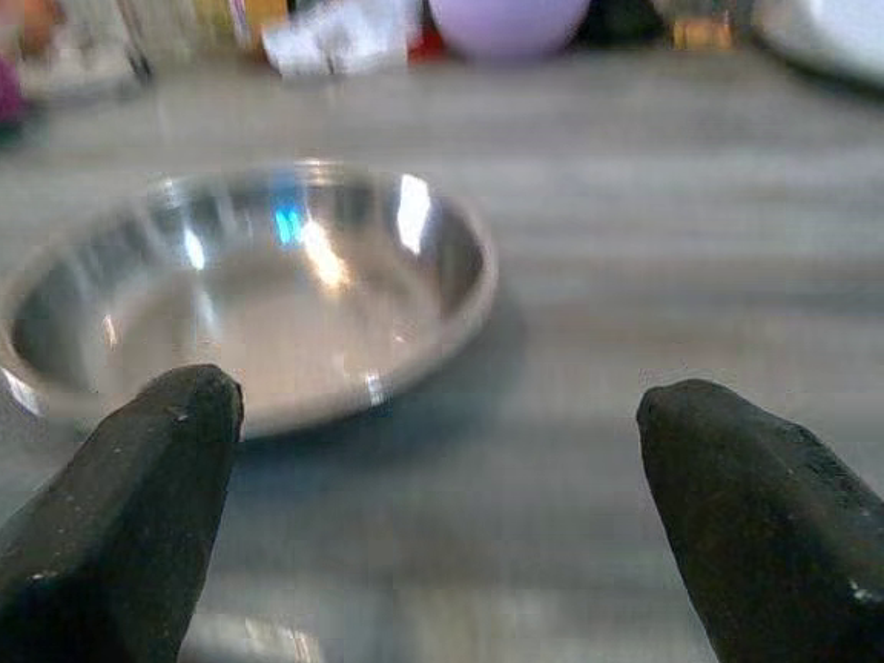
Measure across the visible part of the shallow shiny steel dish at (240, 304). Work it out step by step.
Actual size ≈ 14.8 cm
Endpoints: (2, 338), (496, 269)
Size in the image = sqrt((496 - 2)^2 + (338 - 269)^2) = 499 px
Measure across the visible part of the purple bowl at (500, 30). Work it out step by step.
Actual size ≈ 11.0 cm
Endpoints: (441, 30), (574, 30)
Size in the image = 574 - 441 = 133 px
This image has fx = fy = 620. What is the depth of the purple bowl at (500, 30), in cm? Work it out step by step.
Depth = focal length * actual size / size in the image = 620 * 11.0 / 133 = 51.3 cm
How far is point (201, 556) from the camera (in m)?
0.08
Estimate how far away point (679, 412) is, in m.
0.09
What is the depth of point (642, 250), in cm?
24.8
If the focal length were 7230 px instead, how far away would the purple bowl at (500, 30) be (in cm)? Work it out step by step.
Depth = focal length * actual size / size in the image = 7230 * 11.0 / 133 = 598.0 cm
